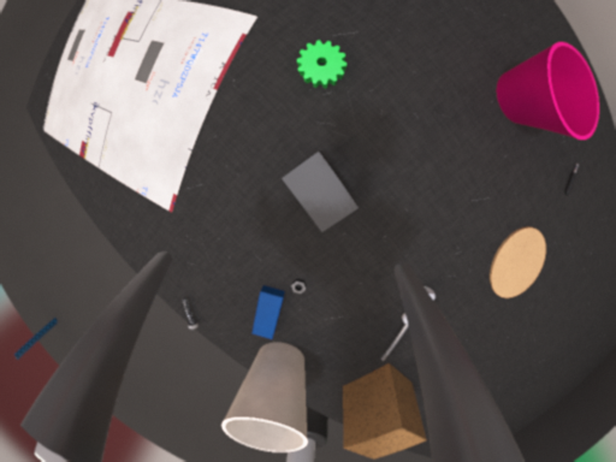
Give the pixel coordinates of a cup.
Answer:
(271, 402)

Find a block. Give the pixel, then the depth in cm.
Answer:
(320, 191), 18.5 cm

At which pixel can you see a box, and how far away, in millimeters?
(380, 414), 225 millimeters

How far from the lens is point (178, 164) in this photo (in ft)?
0.719

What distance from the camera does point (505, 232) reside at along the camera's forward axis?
0.707 feet

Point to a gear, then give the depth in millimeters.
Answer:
(320, 57), 166 millimeters

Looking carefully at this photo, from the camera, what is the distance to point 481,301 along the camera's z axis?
0.245 metres

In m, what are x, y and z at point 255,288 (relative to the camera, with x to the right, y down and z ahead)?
(-0.055, 0.060, 0.258)

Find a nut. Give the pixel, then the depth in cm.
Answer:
[298,289], 25.0 cm

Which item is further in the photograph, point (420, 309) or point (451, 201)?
point (451, 201)

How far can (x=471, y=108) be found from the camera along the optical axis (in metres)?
0.180

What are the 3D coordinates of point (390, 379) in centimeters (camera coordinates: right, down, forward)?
(10.0, 18.0, 25.9)

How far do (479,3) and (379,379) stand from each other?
44.5cm

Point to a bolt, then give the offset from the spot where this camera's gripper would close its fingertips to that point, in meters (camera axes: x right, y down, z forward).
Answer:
[193, 320], offset (-0.129, 0.097, 0.178)

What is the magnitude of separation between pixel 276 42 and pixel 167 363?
1.978 meters

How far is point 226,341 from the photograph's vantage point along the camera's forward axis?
0.954ft

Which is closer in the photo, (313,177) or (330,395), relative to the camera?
(313,177)

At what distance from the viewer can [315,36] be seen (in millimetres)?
172

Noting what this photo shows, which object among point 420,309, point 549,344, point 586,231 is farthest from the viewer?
point 549,344

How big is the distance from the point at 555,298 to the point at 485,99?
0.309 m

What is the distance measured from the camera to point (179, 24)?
0.169 m

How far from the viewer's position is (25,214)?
3.893ft

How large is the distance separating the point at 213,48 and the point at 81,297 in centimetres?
218.0
